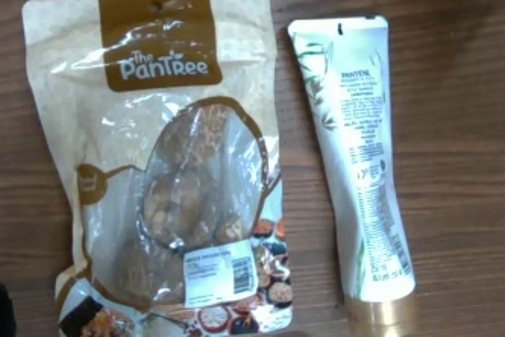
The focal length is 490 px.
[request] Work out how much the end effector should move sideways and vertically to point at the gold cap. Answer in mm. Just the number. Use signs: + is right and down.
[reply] (74, 168)
